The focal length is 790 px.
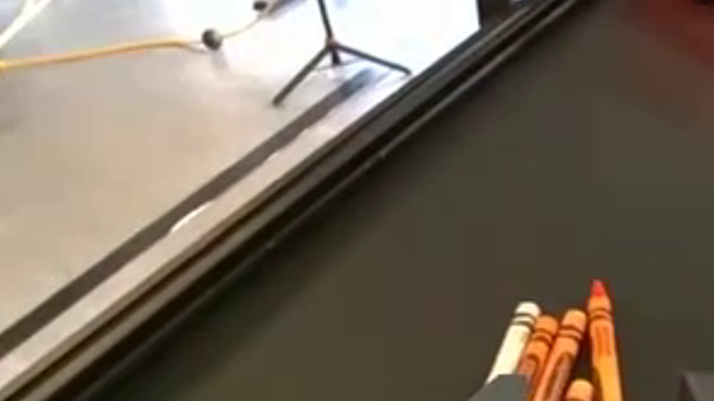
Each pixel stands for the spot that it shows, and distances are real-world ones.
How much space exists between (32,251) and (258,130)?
2.063ft

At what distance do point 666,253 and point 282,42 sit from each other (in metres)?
2.441

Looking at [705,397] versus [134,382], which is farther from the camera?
[134,382]

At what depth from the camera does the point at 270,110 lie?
2313 millimetres

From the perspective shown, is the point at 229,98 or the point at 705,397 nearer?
the point at 705,397

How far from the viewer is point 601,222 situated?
1.060 ft

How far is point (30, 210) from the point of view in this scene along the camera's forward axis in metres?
2.134

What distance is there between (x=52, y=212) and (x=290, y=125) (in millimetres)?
624

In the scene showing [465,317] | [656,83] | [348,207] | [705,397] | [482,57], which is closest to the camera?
[705,397]

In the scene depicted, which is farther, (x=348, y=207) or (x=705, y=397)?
(x=348, y=207)

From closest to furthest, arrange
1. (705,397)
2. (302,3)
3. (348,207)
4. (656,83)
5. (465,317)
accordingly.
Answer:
(705,397) < (465,317) < (348,207) < (656,83) < (302,3)

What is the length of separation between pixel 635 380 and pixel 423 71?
8.75 inches

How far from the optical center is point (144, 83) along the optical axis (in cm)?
261.4

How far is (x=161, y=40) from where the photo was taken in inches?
112.08

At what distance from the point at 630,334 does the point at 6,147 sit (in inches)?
95.05

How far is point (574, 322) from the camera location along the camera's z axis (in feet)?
0.873

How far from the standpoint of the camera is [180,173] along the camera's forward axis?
6.974 ft

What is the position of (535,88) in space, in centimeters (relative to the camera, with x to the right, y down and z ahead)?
(9.7, -6.0, 42.1)

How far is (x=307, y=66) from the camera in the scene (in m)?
2.461

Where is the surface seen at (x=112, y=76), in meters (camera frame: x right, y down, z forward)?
(-0.742, -0.379, 2.688)

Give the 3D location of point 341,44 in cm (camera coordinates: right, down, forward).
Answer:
(-3.4, -46.4, 247.2)

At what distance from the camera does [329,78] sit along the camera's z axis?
2.395 m

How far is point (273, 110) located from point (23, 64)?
1.064 meters
